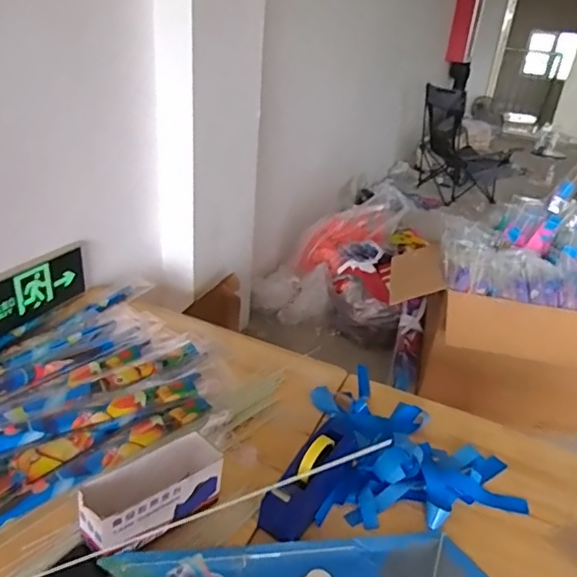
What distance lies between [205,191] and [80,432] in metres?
1.258

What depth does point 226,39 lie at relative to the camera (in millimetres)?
1974

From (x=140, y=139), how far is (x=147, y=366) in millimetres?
1144

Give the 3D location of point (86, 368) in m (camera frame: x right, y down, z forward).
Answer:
(-0.454, 0.181, 1.155)

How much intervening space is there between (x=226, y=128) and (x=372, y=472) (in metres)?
1.580

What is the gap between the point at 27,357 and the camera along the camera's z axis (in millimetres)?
1180

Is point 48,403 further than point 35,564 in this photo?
Yes

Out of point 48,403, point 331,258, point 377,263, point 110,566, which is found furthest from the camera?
point 331,258

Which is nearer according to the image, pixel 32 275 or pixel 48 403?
pixel 48 403

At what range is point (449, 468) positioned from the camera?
1.029m

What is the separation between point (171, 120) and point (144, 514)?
60.03 inches

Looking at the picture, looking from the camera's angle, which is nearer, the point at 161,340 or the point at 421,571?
the point at 421,571

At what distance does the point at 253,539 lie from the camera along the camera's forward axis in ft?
2.815

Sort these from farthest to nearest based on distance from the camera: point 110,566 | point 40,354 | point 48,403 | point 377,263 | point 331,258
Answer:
point 331,258
point 377,263
point 40,354
point 48,403
point 110,566

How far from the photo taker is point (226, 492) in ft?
3.072

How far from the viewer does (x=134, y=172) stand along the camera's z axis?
80.20 inches

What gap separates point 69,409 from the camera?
3.300 feet

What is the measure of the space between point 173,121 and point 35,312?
0.892 m

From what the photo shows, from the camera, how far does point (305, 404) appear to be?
1.165 meters

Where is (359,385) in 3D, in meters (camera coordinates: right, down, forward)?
(0.173, 0.234, 1.241)

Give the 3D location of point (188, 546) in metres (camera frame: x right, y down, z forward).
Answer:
(-0.163, 0.420, 0.836)

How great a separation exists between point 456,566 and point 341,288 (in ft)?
5.936

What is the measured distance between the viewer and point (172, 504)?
0.819 meters
